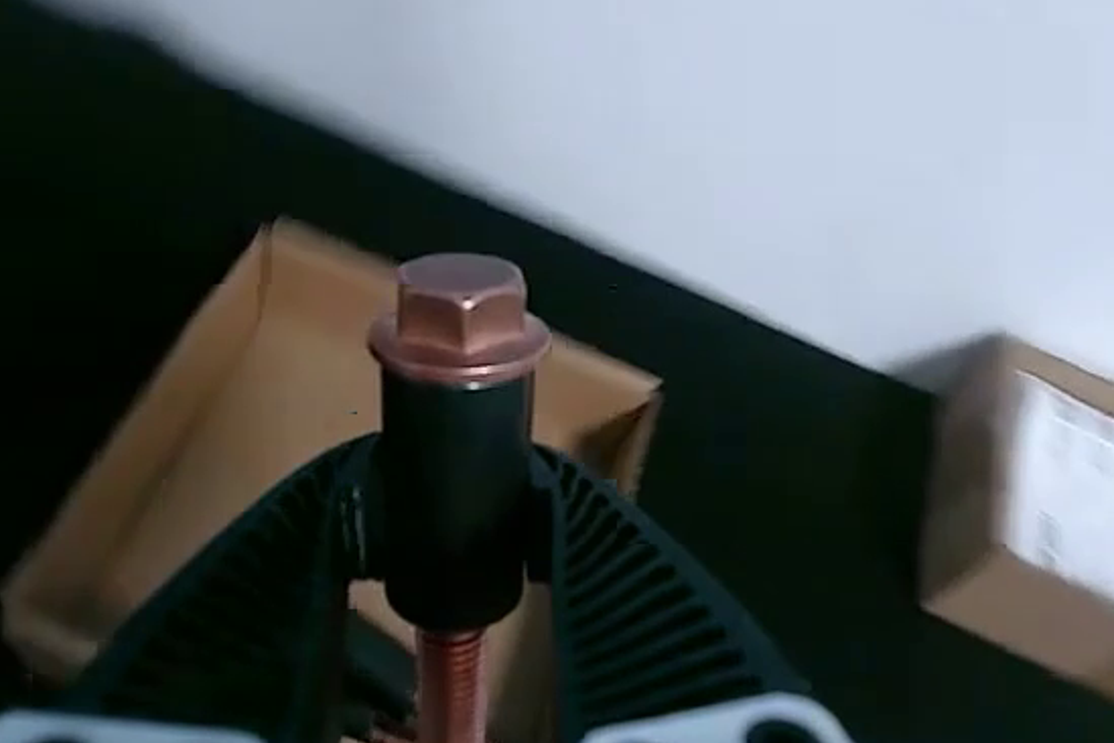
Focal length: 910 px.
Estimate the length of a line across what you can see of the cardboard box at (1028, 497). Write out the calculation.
Real span ≈ 12.3 cm
Opposite edges: (1028, 346), (1028, 658)
Span in pixels = 658 − 346 = 312 px
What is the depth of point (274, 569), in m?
0.100
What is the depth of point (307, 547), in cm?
10.6
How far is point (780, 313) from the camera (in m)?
0.419
